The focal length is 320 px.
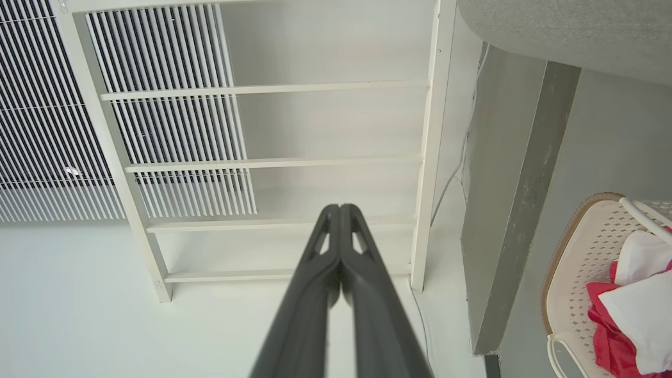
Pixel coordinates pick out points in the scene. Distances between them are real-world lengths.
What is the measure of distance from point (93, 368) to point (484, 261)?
1.26 meters

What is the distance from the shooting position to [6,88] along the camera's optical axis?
0.89 metres

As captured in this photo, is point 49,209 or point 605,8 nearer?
point 605,8

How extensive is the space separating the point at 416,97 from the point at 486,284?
0.58 metres

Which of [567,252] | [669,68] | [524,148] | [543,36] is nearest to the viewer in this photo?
[669,68]

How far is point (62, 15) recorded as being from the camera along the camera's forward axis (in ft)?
2.15

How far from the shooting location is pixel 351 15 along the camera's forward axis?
88.2 cm

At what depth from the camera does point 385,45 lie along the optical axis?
91.8 cm

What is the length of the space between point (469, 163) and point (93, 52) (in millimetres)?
1036

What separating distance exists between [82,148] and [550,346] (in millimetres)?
1341

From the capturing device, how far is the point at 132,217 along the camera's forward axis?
0.91 m

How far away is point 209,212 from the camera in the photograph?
0.99 meters

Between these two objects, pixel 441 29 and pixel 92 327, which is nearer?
pixel 441 29

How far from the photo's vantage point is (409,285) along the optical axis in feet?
3.32

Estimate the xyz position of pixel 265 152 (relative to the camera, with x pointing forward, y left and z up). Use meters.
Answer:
(1.066, 0.236, 0.123)

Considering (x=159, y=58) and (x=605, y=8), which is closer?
(x=605, y=8)

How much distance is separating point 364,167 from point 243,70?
0.49 metres

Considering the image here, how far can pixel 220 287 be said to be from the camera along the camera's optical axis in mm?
1067

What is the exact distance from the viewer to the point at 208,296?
105.7 centimetres

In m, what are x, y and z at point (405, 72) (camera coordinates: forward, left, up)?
(0.952, -0.214, 0.355)

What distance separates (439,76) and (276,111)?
513 mm

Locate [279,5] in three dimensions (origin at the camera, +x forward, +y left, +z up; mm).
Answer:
(867, 156, 513)

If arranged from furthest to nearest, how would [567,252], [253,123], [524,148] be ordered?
[253,123] → [524,148] → [567,252]
